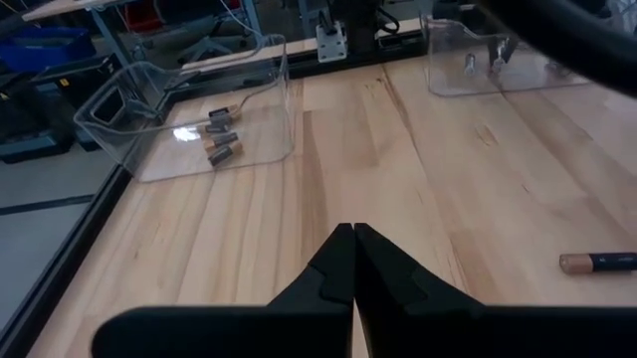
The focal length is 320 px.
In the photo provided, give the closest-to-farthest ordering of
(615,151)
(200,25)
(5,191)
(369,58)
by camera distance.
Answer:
(615,151)
(369,58)
(5,191)
(200,25)

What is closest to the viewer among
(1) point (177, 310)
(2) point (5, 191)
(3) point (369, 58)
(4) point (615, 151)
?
(1) point (177, 310)

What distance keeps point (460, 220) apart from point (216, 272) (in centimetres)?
23.7

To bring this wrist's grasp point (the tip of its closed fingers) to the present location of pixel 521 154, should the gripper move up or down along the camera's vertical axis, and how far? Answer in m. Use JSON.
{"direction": "up", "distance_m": 0.049}

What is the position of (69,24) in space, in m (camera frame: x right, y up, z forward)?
(-2.238, 1.403, 2.835)

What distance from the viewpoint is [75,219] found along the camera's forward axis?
1.706 metres

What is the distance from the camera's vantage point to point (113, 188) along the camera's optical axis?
416 millimetres

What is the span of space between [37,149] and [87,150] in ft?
1.206

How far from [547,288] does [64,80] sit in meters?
2.519

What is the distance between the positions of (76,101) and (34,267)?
1.066 m

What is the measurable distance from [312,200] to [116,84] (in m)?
0.342

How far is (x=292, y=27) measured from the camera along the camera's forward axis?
2939 mm

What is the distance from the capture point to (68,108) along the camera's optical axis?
2.101 m

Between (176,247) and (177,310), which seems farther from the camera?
(176,247)

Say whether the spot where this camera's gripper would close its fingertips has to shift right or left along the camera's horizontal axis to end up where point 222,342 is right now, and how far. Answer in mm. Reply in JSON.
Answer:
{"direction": "left", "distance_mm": 21}

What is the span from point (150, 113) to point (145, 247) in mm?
276

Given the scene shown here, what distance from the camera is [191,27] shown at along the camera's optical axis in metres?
3.044

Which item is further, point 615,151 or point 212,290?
point 615,151

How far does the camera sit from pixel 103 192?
40.8 centimetres

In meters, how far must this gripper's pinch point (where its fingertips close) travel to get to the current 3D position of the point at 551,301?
0.217

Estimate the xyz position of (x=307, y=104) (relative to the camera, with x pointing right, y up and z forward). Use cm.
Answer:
(-2.2, 12.1, 50.8)

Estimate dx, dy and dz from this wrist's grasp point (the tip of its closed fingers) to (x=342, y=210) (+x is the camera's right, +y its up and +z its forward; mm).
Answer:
(13, -11, 228)

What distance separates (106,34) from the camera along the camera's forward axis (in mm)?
2635

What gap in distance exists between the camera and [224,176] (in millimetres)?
414

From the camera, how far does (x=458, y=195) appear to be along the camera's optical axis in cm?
32.5

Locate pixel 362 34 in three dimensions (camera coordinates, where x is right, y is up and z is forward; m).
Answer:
(0.072, 0.253, 0.549)

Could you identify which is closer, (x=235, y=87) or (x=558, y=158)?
(x=558, y=158)
